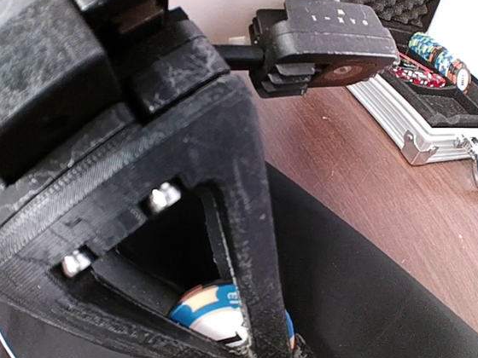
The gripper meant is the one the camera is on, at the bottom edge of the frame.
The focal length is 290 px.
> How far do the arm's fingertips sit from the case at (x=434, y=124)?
185 mm.
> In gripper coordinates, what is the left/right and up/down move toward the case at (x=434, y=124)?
Right: 141 mm, up: 69 mm.
